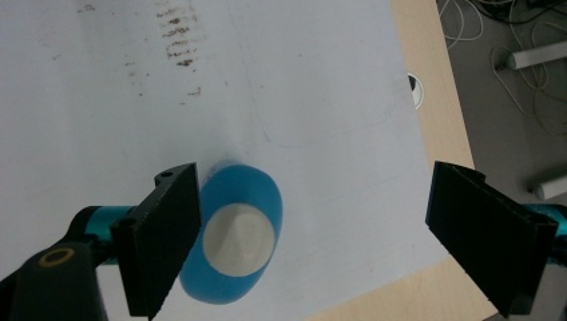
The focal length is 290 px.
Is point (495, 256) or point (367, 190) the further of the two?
point (367, 190)

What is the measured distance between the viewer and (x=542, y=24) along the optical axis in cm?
129.4

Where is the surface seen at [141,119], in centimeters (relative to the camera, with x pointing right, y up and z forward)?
(-14.6, 4.1, 29.7)

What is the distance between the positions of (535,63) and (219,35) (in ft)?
4.71

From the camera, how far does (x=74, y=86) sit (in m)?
0.28

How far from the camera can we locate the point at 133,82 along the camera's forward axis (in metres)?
0.29

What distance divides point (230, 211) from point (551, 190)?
161.3cm

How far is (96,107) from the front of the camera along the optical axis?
0.29m

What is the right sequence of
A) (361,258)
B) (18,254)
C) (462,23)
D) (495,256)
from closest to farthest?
1. (495,256)
2. (18,254)
3. (361,258)
4. (462,23)

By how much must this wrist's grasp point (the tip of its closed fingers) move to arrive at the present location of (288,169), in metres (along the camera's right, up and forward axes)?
(-0.003, -0.004, 0.223)

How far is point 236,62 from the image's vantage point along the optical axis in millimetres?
321

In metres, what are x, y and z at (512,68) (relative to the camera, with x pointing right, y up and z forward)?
(0.947, 0.376, 1.188)

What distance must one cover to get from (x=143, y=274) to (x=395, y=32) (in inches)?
15.74

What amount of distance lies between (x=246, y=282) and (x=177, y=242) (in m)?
0.09

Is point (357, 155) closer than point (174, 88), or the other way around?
point (174, 88)

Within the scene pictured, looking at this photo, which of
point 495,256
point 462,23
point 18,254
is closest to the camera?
point 495,256

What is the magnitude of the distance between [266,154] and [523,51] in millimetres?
1381

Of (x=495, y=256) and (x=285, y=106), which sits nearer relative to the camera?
(x=495, y=256)

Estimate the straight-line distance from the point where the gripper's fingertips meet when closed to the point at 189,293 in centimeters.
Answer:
11.3

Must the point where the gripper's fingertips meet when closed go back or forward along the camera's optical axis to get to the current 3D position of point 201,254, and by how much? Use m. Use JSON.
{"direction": "forward", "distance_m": 0.052}

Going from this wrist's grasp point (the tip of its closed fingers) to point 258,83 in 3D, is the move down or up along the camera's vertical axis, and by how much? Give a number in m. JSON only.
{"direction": "up", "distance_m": 0.093}

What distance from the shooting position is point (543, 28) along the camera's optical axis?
1296 mm

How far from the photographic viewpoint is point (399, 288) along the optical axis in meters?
0.39

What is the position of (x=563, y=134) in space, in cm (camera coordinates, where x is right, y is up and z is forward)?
(127.3, 11.7, 131.1)

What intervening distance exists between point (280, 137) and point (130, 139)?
0.16 m

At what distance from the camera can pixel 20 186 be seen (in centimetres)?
27.0

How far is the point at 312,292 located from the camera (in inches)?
13.35
